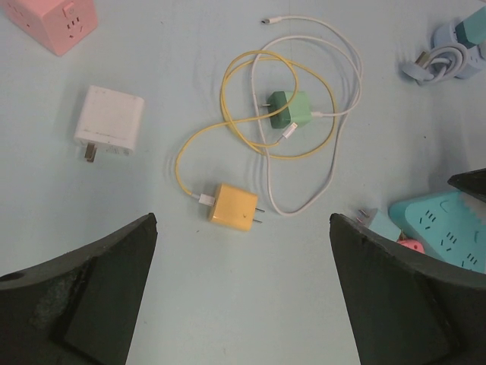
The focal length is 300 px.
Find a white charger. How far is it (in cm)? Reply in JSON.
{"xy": [110, 119], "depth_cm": 28.1}
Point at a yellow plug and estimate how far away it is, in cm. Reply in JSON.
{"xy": [233, 209], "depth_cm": 30.6}
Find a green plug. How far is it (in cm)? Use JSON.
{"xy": [298, 112], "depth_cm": 35.6}
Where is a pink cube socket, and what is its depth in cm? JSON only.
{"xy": [58, 23], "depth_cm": 27.4}
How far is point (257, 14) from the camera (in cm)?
39.9
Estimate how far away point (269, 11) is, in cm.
40.7
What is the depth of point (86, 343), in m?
0.085
